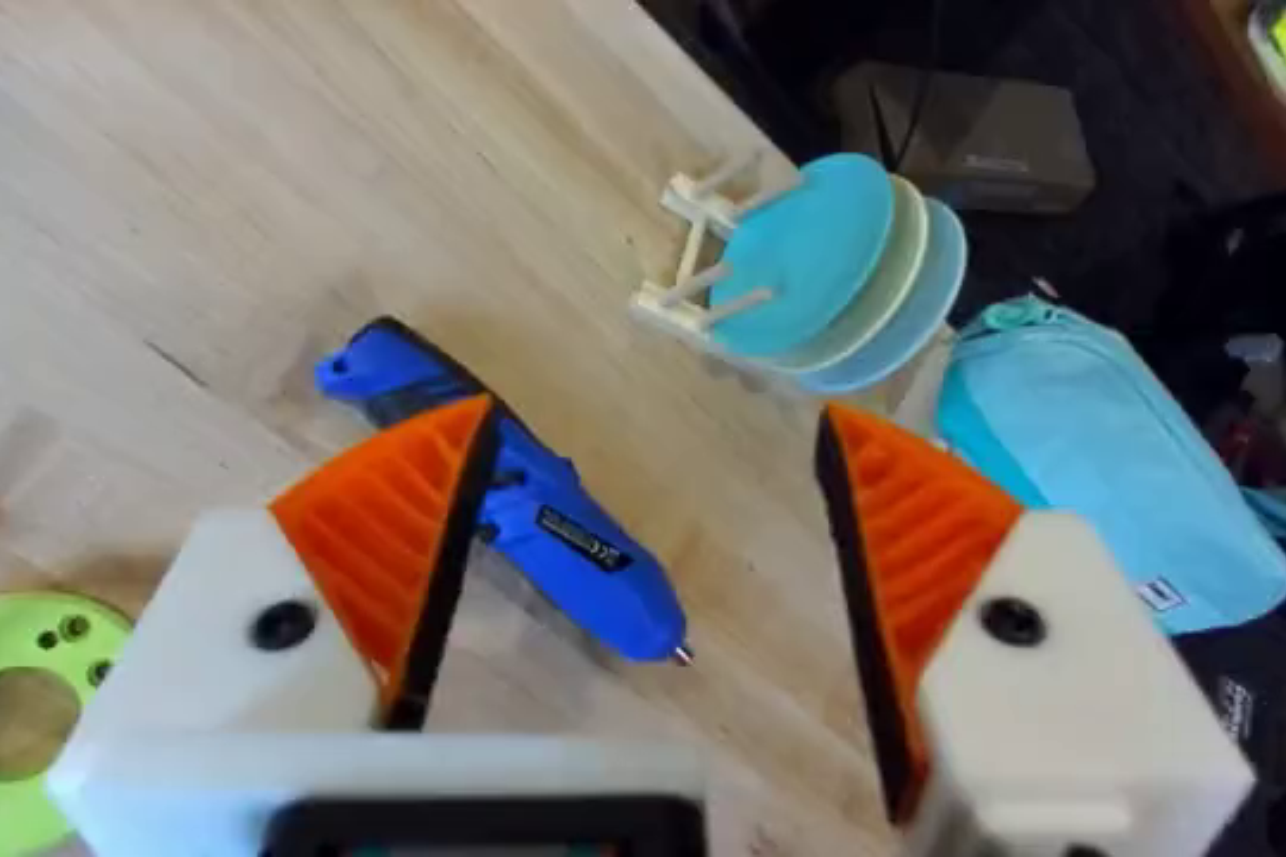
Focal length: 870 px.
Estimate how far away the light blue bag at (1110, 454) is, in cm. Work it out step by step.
Real span ~ 22.4 cm
Edge pixels: (966, 332), (1280, 598)
Span in the image = sqrt((1280 - 966)**2 + (598 - 332)**2) = 412 px
Depth = focal length * real span / span in the image = 870 * 22.4 / 412 = 47.3 cm
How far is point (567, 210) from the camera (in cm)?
45.7
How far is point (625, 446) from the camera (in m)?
0.450
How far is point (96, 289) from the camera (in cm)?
34.9
